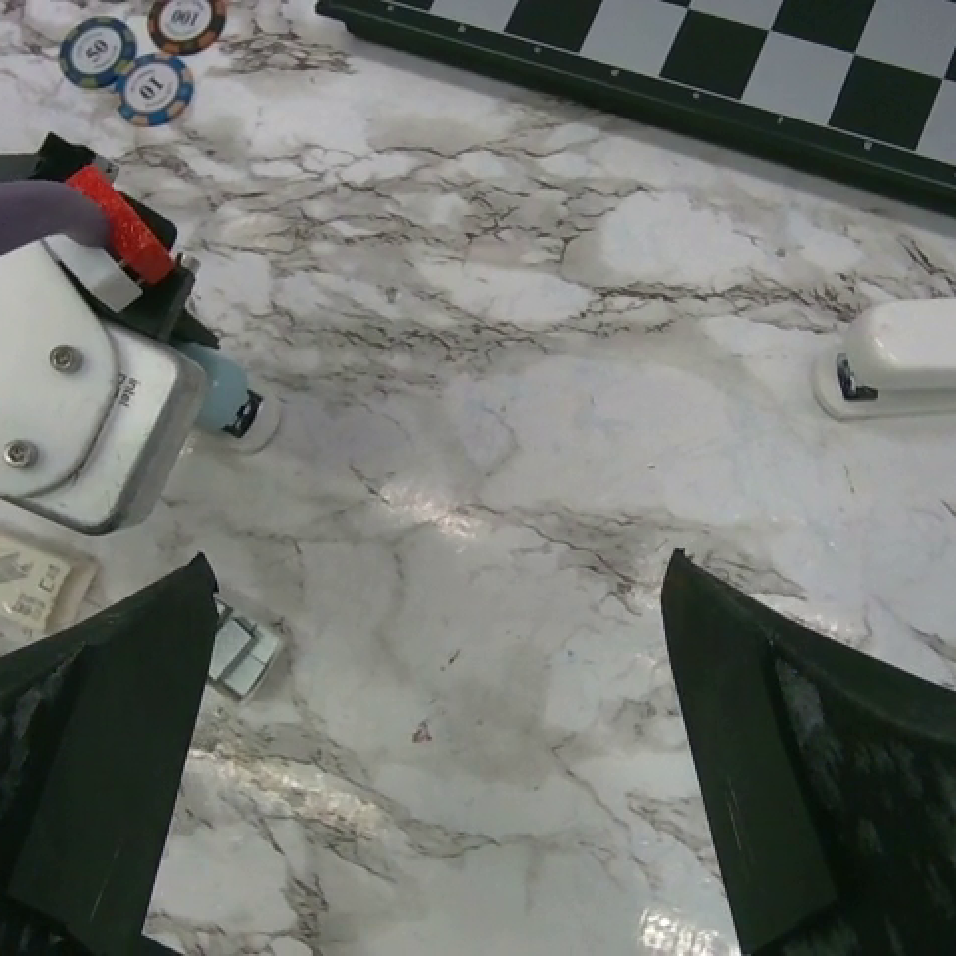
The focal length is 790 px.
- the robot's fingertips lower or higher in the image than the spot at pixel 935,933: higher
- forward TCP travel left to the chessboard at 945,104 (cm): 23
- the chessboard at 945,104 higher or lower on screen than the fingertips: higher
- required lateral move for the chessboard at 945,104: right
